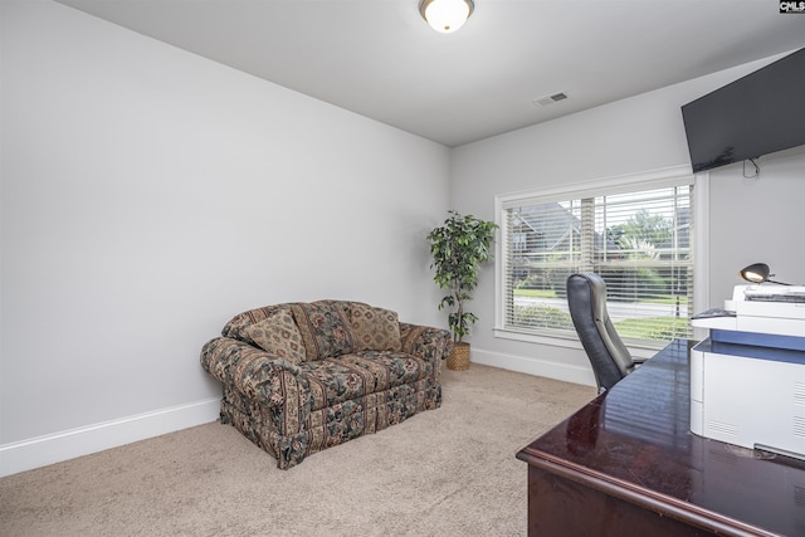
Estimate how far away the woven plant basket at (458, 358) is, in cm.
430.1
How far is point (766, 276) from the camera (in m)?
2.080
